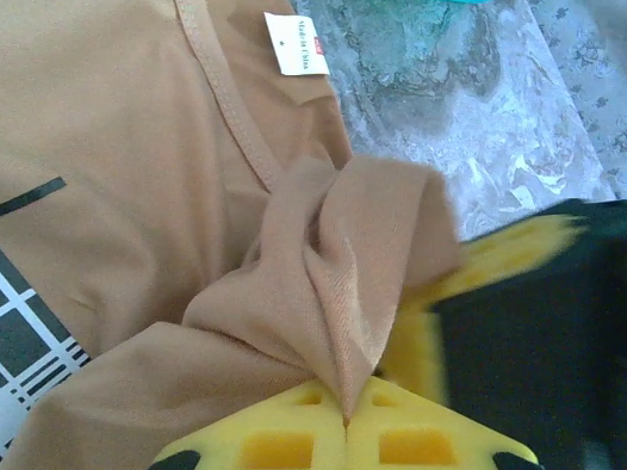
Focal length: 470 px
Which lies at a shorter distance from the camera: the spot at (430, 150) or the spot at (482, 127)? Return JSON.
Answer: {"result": "spot at (430, 150)"}
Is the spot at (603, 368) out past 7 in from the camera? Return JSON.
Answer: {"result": false}
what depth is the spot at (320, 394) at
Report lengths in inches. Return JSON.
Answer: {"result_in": 3.2}
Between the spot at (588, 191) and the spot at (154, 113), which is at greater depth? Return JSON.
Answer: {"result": "spot at (588, 191)"}
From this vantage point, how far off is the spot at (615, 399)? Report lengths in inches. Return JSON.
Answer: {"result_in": 3.7}
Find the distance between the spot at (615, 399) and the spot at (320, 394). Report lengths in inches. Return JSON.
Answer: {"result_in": 2.5}
